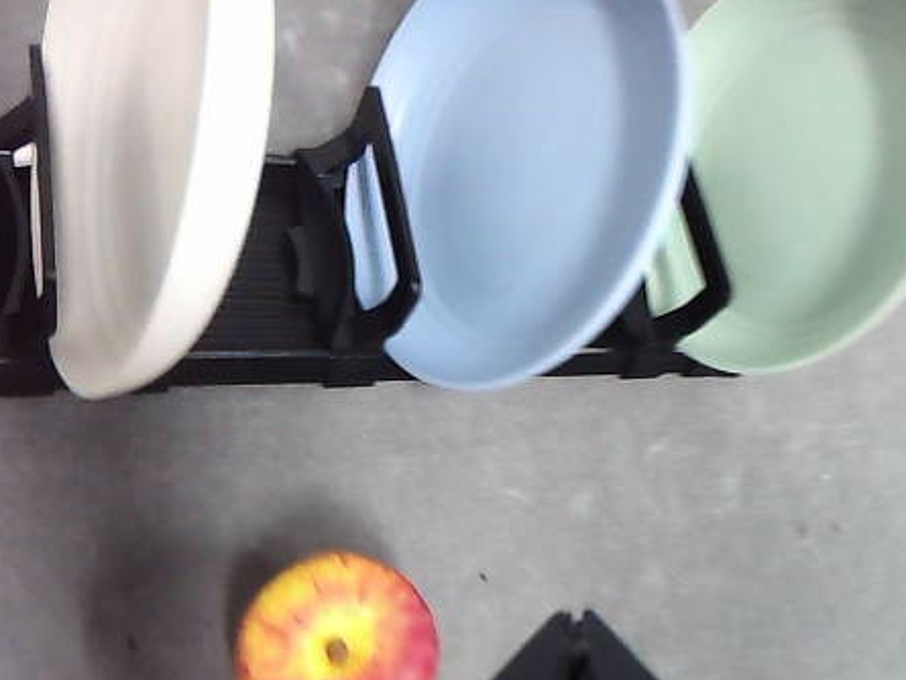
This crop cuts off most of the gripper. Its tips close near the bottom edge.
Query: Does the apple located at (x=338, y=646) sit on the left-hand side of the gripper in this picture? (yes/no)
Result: yes
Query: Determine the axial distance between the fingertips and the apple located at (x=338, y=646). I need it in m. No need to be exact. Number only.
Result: 0.18
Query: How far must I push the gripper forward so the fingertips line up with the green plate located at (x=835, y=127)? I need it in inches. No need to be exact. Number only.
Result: 15
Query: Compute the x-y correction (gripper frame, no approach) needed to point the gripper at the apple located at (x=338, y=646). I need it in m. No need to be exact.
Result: left by 0.08, then down by 0.11
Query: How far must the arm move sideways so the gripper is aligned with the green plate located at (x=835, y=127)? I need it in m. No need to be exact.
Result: right by 0.13
